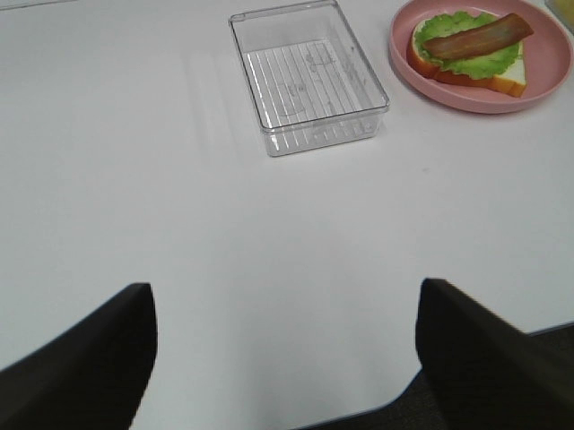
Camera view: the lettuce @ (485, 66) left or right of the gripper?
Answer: To grasp the lettuce @ (485, 66), the jaws have to slide right.
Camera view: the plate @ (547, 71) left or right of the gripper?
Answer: To grasp the plate @ (547, 71), the jaws have to slide right.
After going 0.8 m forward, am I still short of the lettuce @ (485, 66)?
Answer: No
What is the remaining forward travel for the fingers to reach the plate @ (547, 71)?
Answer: Along the tool axis, the plate @ (547, 71) sits beyond the tool tip by 0.350 m.
